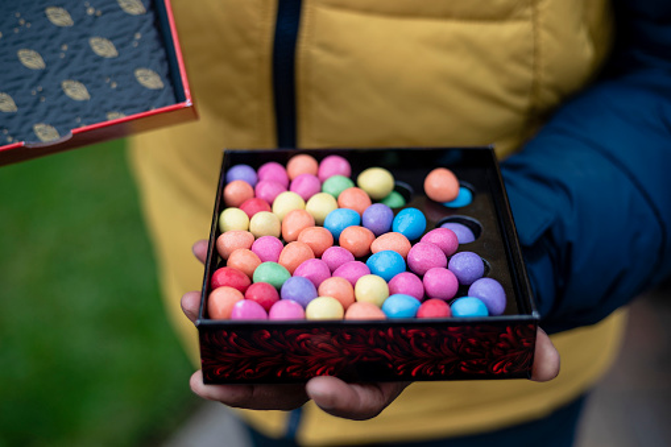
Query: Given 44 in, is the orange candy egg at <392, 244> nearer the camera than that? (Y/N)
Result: Y
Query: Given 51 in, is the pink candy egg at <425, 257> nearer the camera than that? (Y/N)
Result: Y
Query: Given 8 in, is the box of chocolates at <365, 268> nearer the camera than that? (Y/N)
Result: N
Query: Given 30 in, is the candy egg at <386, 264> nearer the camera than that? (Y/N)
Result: Y
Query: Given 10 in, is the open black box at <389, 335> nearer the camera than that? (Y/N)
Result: N
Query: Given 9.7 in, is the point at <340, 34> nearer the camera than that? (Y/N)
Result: N
